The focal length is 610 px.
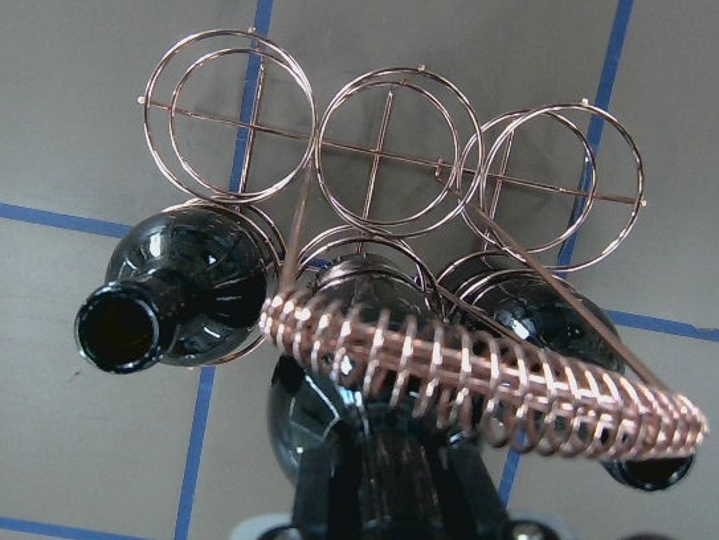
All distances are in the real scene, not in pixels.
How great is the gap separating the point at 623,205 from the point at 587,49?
112 millimetres

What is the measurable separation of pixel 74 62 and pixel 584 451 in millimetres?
402

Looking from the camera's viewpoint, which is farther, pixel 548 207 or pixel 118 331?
pixel 548 207

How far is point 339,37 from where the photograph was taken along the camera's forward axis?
404mm

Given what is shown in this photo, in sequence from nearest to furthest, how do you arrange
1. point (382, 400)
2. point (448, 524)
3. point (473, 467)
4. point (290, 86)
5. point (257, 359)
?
point (448, 524) → point (473, 467) → point (382, 400) → point (290, 86) → point (257, 359)

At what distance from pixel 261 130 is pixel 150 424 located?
0.757ft

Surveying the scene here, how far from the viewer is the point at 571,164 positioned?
0.429m

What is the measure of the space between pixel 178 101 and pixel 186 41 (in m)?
0.040

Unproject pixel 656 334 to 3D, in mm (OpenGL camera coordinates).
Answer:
(220, -47, -458)

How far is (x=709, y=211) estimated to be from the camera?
440 millimetres

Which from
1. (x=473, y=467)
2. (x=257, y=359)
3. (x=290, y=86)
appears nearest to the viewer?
(x=473, y=467)

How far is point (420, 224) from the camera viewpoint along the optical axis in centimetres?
43.0

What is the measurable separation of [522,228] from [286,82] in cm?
19.3

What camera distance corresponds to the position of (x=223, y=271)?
255 mm

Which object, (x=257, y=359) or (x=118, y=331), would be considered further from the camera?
(x=257, y=359)

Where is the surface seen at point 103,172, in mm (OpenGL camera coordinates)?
(-175, 67, -415)

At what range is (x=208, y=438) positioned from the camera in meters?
0.458

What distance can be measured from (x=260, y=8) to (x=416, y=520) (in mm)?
364

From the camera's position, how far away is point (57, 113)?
0.405 m

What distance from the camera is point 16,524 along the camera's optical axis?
18.26 inches

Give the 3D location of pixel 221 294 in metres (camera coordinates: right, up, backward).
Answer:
(-0.057, -0.010, -0.251)

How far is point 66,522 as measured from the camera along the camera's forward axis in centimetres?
46.6

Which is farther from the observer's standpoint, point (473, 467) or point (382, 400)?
point (382, 400)
